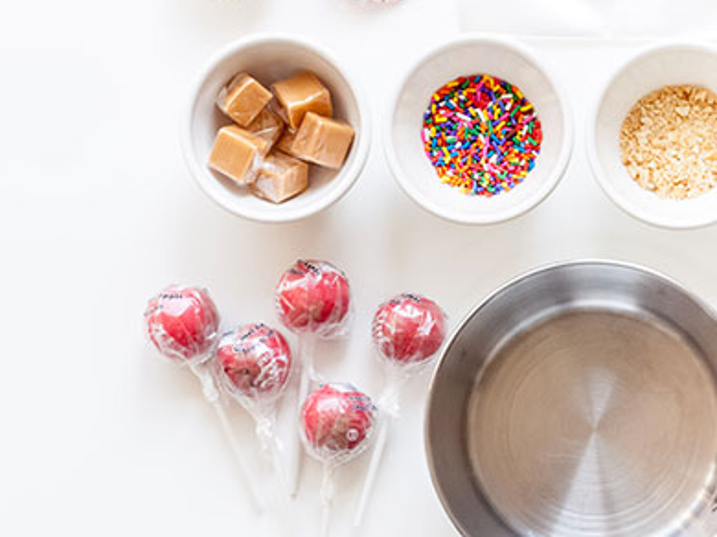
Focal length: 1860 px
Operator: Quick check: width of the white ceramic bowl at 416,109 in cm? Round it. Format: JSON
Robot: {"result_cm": 9}
